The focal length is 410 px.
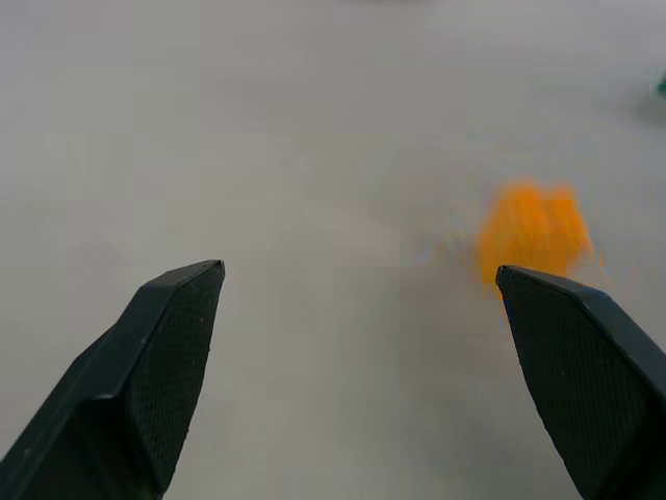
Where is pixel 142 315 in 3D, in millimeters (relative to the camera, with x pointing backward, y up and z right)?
(-67, -10, -31)

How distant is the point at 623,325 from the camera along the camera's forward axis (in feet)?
0.22

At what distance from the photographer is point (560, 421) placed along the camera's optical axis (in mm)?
74

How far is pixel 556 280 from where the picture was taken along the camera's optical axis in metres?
0.08

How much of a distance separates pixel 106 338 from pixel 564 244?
0.15 meters

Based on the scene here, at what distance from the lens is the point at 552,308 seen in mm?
79

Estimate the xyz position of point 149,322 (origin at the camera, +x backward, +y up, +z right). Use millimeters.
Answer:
(-65, -11, -29)

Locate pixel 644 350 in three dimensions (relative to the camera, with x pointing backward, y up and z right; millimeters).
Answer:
(-62, -15, 48)

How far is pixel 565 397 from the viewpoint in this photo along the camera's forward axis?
72 millimetres

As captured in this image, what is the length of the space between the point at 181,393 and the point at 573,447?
70 mm

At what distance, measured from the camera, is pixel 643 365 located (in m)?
0.06

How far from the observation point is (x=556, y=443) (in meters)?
0.07

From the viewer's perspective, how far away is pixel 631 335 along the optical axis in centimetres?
6.4

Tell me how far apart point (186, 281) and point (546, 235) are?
130mm

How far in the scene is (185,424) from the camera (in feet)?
0.25
